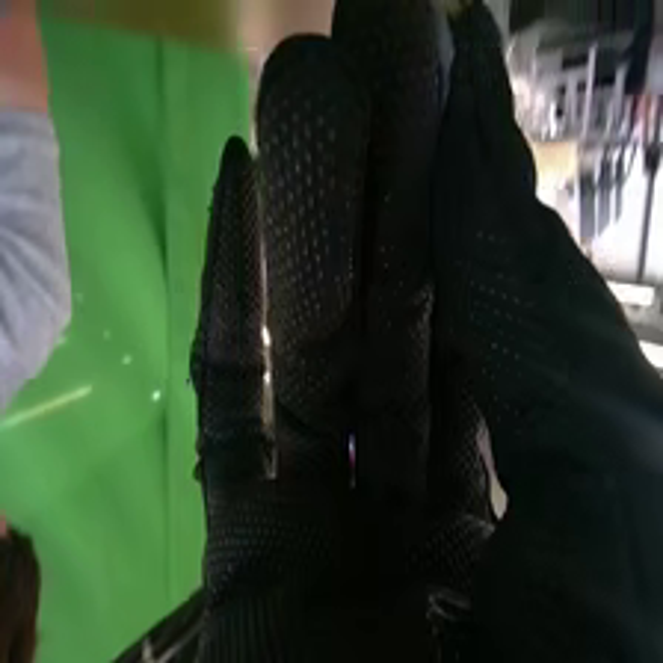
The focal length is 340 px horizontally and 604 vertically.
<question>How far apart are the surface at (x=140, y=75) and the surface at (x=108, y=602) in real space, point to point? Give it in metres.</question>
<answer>1.046</answer>
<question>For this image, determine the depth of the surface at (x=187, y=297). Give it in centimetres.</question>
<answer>126.1</answer>
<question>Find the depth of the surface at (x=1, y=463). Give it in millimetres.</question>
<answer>950</answer>
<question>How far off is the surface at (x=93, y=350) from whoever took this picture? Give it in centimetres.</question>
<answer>107.8</answer>
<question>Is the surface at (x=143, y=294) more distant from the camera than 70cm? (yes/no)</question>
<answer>yes</answer>
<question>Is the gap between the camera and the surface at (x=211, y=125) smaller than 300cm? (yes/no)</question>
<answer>yes</answer>
